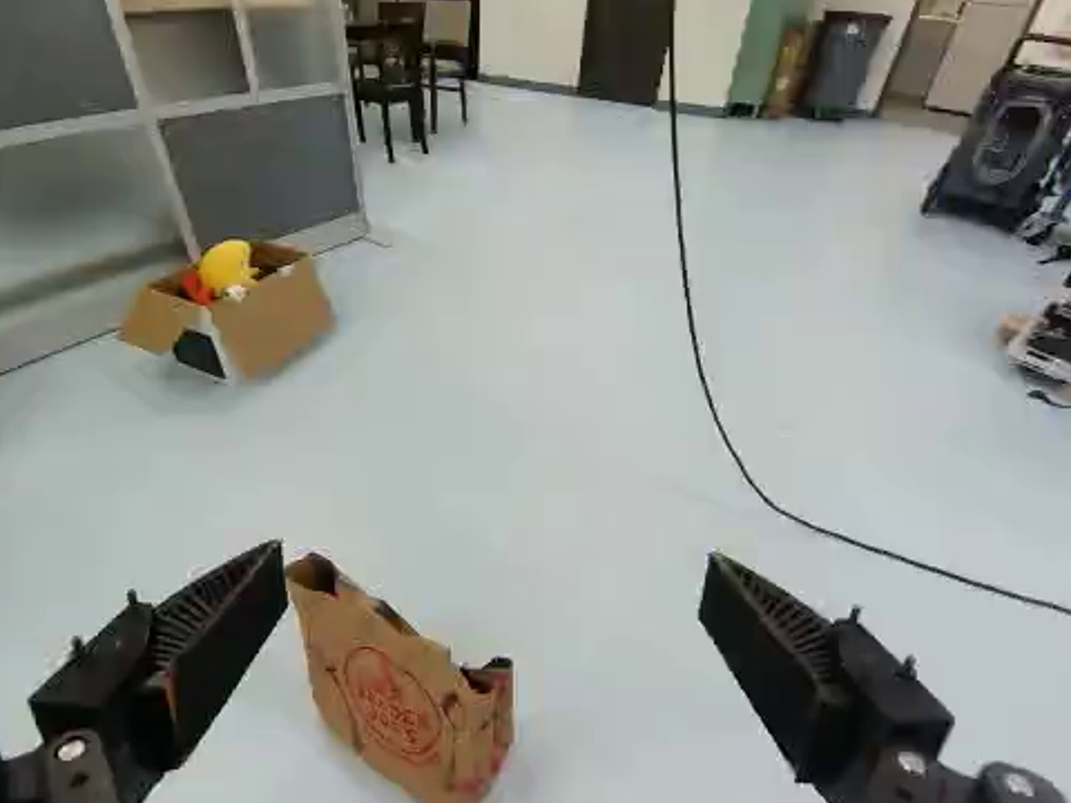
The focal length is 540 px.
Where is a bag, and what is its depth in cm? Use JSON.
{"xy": [425, 721], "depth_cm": 80.1}
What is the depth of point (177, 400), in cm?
178.7
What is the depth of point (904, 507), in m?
1.405
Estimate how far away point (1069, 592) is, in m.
1.183
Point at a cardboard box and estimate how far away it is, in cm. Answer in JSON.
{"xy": [253, 333], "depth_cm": 179.6}
